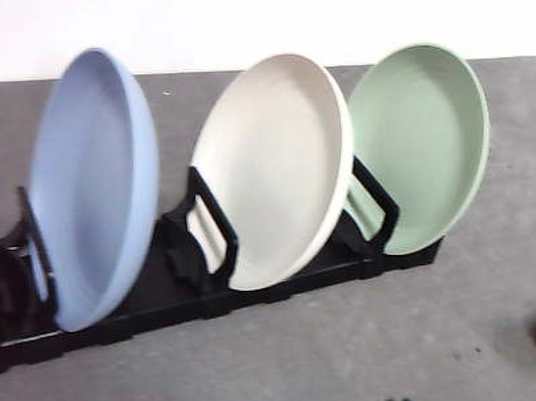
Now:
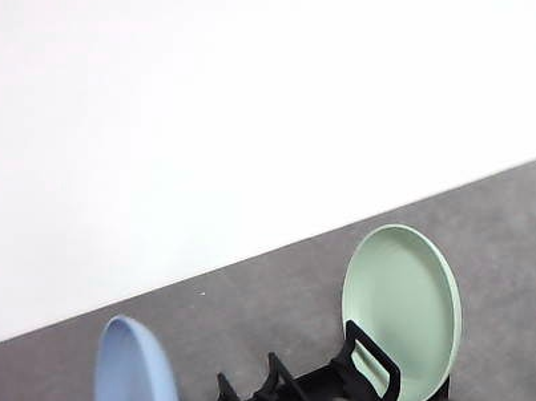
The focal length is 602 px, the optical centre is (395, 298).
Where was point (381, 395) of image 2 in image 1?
[368, 237]
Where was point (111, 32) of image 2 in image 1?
out of view
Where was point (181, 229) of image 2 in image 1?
[153, 9]
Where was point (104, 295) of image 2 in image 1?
[46, 65]
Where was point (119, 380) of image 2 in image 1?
[71, 139]
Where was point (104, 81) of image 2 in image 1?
out of view
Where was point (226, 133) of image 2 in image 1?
out of view
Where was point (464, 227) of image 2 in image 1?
hidden
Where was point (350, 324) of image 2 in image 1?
hidden
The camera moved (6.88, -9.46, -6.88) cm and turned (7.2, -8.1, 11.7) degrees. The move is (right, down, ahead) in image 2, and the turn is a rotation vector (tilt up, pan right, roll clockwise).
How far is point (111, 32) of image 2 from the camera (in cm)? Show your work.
In image 1: out of view, so can't triangulate
Depth ≈ 68.0 cm
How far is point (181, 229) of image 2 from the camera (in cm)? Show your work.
In image 1: (153, 9)
Lens distortion: small
Without the rotation = (153, 9) rotated by (-7.2, 8.1, -11.7) degrees = (214, 149)
Parallax in y = 149 - 229 = -80 px
Pixels from centre = 149 - 298 = -149 px
Depth = (focal length × move down - pixels from centre × move ahead) / parallax = (602 × (-9.46) - (-149) × (-6.88)) / (-80) = (-5694.92 - 1025.12) / (-80) = -6720.04 / (-80) = 84.0 cm
